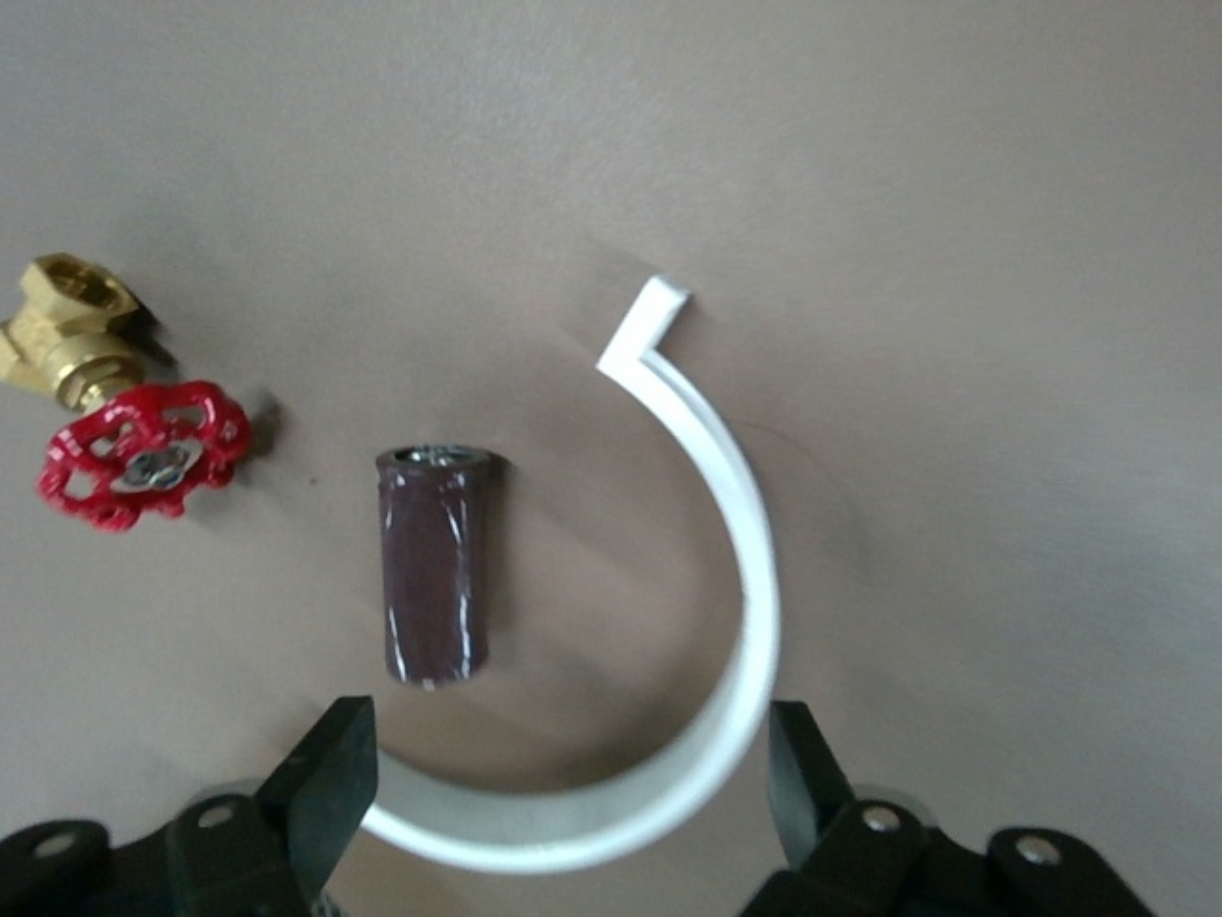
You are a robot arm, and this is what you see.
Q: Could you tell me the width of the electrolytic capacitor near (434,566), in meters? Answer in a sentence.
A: The real-world width of the electrolytic capacitor near (434,566) is close to 0.03 m.
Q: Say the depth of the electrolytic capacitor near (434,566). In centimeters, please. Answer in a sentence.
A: The camera is separated from the electrolytic capacitor near (434,566) by 20 cm.
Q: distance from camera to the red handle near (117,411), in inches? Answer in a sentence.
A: In this image, the depth of the red handle near (117,411) is roughly 7 in.
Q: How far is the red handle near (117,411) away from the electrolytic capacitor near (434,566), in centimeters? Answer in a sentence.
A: The red handle near (117,411) and the electrolytic capacitor near (434,566) are 9 cm apart.
